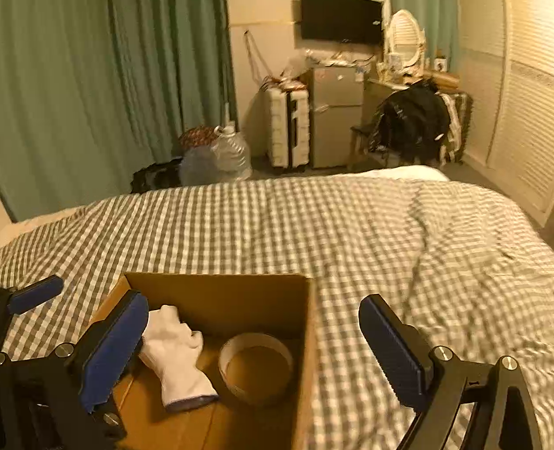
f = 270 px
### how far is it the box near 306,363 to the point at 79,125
160 cm

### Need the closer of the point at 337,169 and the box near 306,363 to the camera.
the box near 306,363

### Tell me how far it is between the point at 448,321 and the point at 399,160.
122 cm

